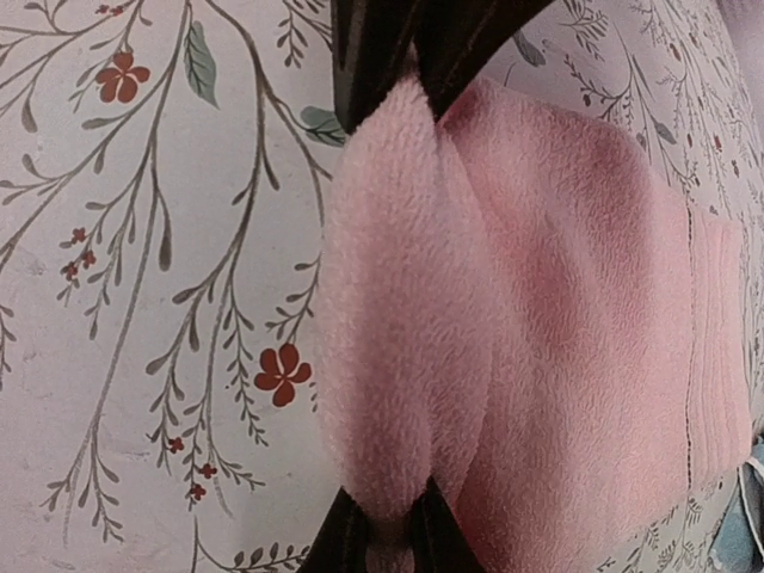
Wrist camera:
- the towel near <584, 310> vertical alignment error from the tool axis, hand camera (centimeters): 2.9 up
- the towel near <584, 310> forward distance from tips along the gripper's pointing direction (centimeters): 4.1
- the towel near <584, 310> left/right from fingers (centimeters): 6.2 to the right
